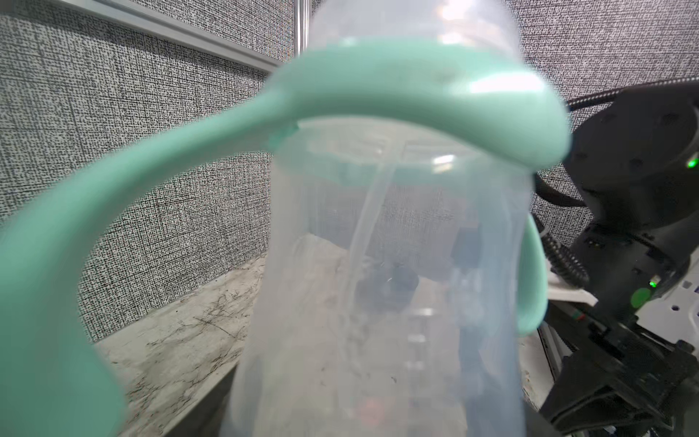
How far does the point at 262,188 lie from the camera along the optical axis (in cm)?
69.5

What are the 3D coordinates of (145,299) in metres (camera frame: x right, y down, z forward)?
(-0.405, 0.137, 0.465)

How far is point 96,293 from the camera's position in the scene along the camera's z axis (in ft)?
1.315

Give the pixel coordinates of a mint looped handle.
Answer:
[377, 86]

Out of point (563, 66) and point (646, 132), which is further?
point (563, 66)

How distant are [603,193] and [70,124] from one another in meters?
0.601

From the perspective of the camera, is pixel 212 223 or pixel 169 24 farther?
pixel 212 223

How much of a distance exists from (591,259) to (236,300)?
1.770 ft

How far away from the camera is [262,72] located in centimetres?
60.6

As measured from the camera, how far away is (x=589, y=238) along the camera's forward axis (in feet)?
0.604

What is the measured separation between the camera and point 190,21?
44.5cm

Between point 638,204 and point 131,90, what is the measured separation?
61.9 cm

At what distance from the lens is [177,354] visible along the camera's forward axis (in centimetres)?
37.6

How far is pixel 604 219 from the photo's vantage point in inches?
6.67

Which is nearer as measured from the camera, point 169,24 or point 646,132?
point 646,132

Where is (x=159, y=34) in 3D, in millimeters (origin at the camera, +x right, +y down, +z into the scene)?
(-320, -285, 393)

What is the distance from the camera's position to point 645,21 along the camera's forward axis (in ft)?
1.413

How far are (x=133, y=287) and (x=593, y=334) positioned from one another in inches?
25.02
